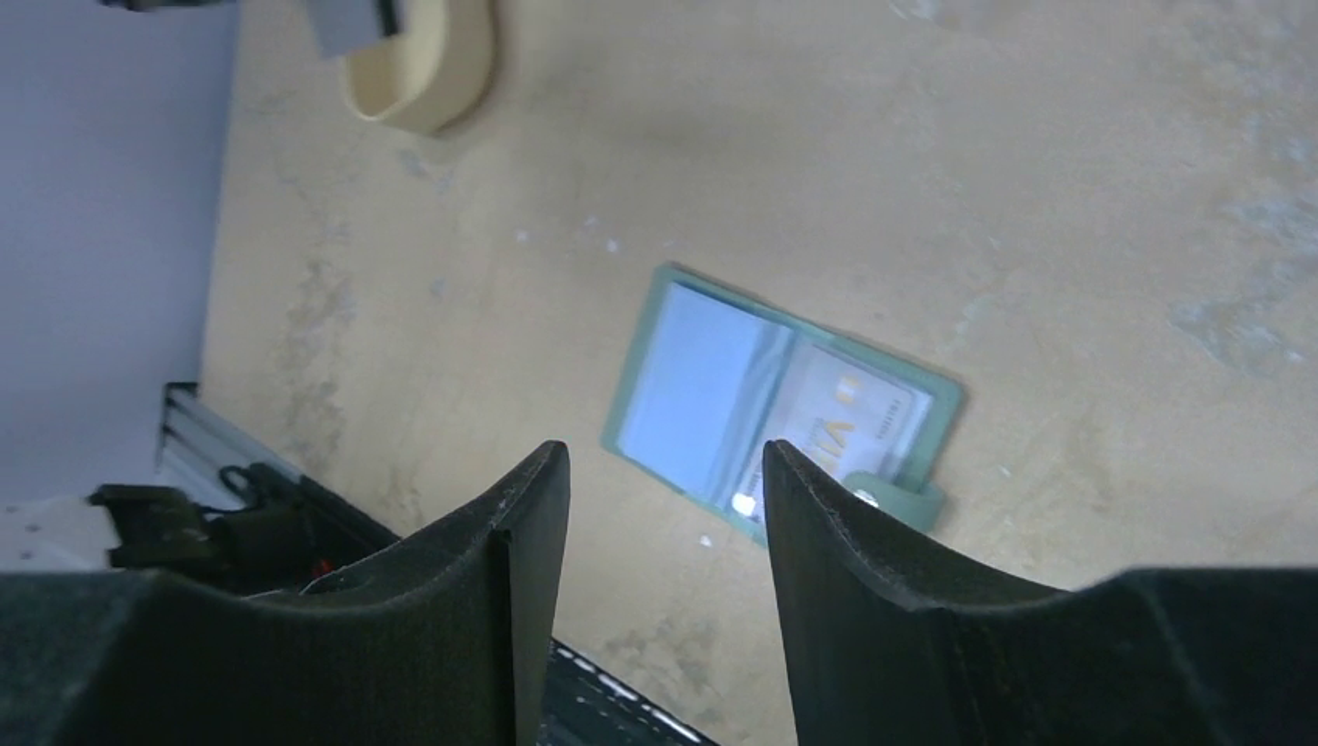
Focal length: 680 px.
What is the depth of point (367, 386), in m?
0.50
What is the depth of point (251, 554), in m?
0.47
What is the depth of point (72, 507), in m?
0.39
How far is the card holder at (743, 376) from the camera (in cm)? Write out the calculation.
Physical size ≈ 16.7 cm
Opposite edges: (626, 365), (941, 494)
Size in pixels = sqrt((941 - 626)^2 + (494 - 365)^2) = 340 px
Distance from the camera = focal length * physical size / size in pixels = 680 * 16.7 / 340 = 33.4 cm
